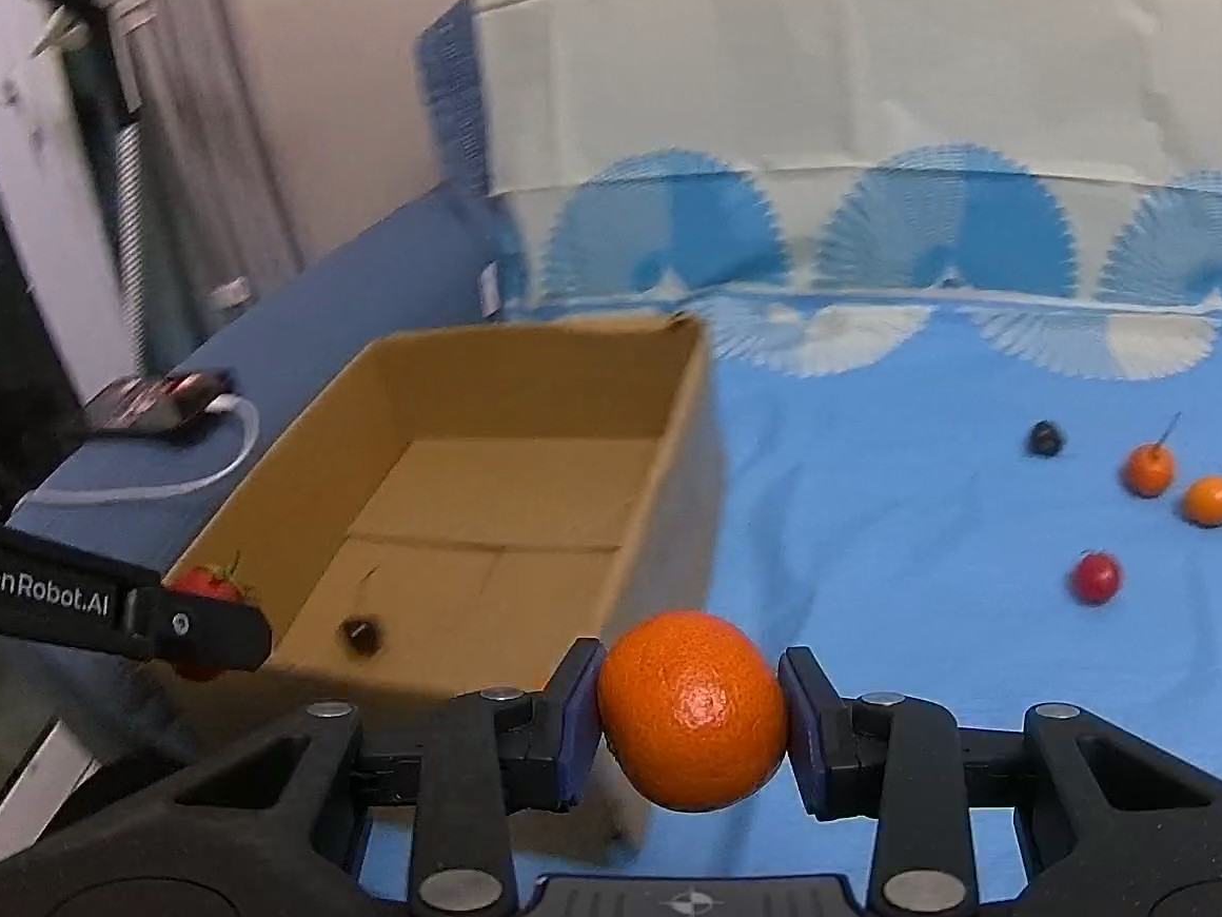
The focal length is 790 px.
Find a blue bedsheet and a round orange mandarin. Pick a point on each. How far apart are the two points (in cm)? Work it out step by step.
Blue bedsheet: pixel (912, 593), depth ≈ 47.4 cm
Round orange mandarin: pixel (690, 710), depth ≈ 11.4 cm
Difference across the image ≈ 14.1 cm
Depth difference = 47.4 - 11.4 = 36.0 cm
Total distance = sqrt(difference across the image^2 + depth difference^2) = sqrt(14.1^2 + 36.0^2) = 38.7 cm
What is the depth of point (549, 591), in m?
0.490
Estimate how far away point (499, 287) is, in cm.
83.6
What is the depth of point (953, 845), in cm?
6.4
